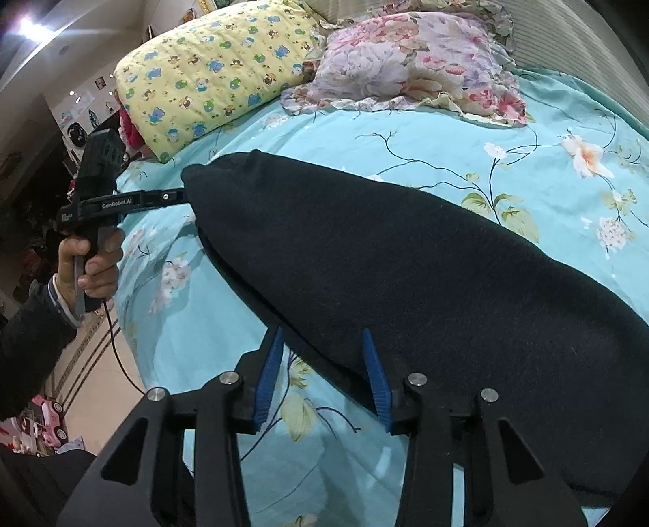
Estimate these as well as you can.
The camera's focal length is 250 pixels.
Question: Guess how far the point at (400, 88) is from the lens. [cm]
Answer: 31.9 centimeters

Question: Range to the point at (299, 144) (cm)?
Answer: 35.2 centimeters

Question: Checking: how far is the point at (438, 399) from the point at (407, 144) (cm)?
Answer: 29.3 centimeters

Question: Give the depth of the point at (473, 308) relative to the camera. [cm]
Answer: 13.0 centimeters

Question: Which one is closer up, the point at (438, 399) or the point at (223, 126)?
Answer: the point at (438, 399)

